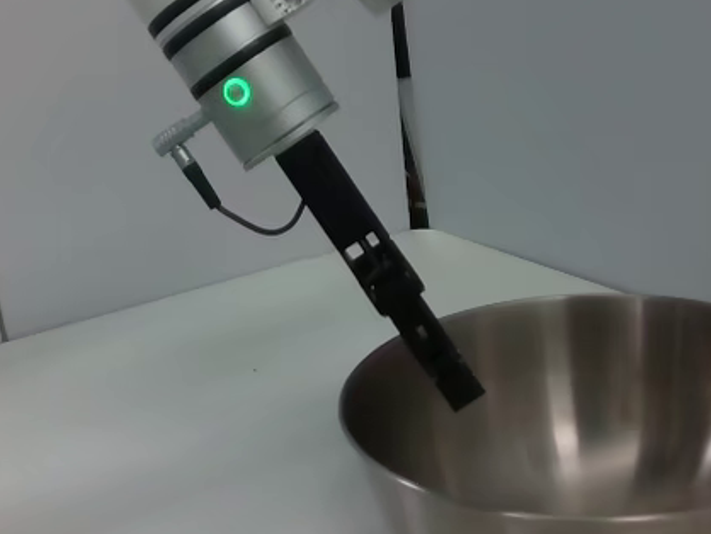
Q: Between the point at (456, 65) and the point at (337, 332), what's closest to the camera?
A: The point at (337, 332)
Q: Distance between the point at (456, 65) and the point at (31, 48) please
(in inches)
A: Approximately 14.3 in
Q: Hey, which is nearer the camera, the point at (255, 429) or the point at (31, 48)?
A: The point at (255, 429)
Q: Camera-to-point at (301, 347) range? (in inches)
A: Approximately 30.3 in
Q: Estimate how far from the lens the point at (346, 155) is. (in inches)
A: Approximately 38.4 in
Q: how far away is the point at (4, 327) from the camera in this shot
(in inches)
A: Approximately 33.6 in
